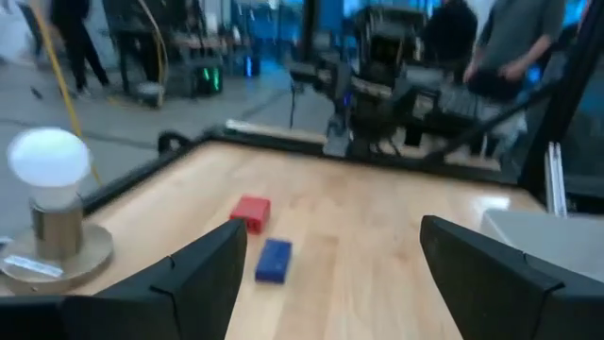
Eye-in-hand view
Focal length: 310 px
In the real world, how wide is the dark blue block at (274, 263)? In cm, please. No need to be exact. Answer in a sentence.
The real width of the dark blue block at (274, 263) is roughly 3 cm.
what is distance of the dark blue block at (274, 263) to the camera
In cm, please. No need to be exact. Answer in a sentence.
The dark blue block at (274, 263) appears at a camera distance of 36 cm.
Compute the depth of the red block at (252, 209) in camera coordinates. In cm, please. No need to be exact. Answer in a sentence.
The camera is separated from the red block at (252, 209) by 44 cm.
